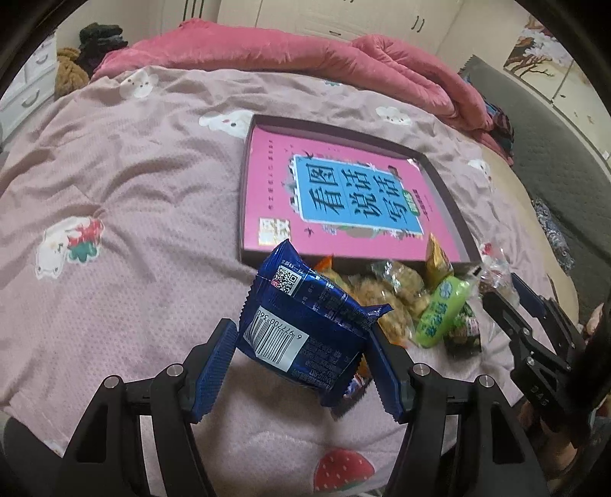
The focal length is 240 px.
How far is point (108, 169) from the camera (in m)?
0.192
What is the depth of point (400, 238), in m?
0.264
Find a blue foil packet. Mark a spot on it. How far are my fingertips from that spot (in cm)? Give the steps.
Where the fingertips would meet: at (300, 323), depth ≈ 13.1 cm
Blue foil packet: at (306, 325), depth ≈ 10.4 cm
Forward = object depth - fingertip depth = 10.4 - 13.1 = -2.7 cm
Right of the fingertips ≈ 0.3 cm
Down from the fingertips ≈ -0.6 cm
Distance = √(forward² + right² + down²) = √((-2.7)² + 0.3² + (-0.6)²) = 2.8 cm
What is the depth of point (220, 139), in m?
0.248
